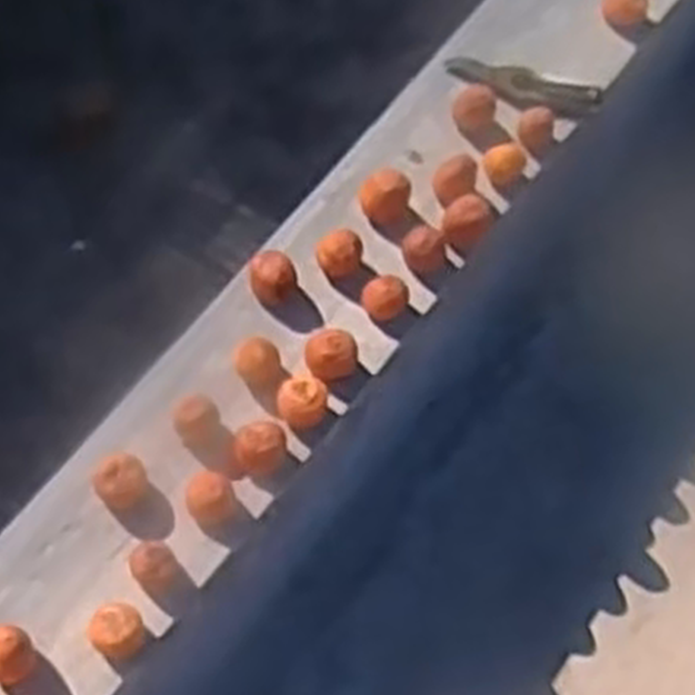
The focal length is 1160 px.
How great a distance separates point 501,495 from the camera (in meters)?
1.627

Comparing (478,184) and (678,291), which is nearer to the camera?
(478,184)

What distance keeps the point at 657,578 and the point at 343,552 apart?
17.25 inches

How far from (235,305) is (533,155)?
45.2 centimetres

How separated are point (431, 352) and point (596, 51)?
1.419 feet

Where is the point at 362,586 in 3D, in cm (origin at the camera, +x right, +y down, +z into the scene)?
(2.0, 31.2, 150.6)

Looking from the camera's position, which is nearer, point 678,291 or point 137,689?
point 137,689

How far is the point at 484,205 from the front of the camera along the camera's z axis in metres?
1.387

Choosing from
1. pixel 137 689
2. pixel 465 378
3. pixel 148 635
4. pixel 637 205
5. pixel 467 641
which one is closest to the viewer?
pixel 148 635

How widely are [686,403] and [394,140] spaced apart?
60.6 cm

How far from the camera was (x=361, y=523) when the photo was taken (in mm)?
1533

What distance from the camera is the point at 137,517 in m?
1.176

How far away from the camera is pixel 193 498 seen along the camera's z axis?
116.4 centimetres

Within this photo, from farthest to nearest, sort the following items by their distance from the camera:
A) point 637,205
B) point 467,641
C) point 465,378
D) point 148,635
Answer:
point 637,205, point 465,378, point 467,641, point 148,635

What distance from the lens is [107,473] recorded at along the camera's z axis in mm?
1169

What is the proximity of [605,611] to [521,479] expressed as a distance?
210mm

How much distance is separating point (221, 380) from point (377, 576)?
404mm

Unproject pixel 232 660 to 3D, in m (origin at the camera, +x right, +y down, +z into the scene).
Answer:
(-0.142, 0.389, 1.410)

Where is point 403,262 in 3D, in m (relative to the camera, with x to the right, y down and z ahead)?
(0.062, -0.095, 1.381)

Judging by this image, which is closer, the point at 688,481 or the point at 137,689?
the point at 137,689

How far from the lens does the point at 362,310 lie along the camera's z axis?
1.344 meters

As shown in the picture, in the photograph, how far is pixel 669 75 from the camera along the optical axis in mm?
1904

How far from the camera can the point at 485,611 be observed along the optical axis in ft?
5.072
